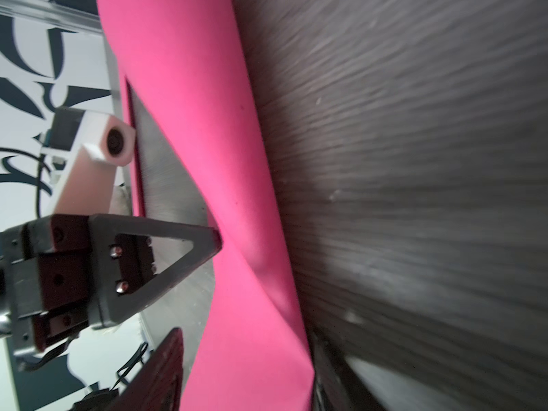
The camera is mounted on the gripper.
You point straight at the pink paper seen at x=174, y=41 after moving 3 cm to the left and 10 cm up.
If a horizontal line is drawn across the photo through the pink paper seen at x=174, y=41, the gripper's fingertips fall below it.
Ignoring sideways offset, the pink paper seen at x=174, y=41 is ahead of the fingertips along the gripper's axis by 5 cm.
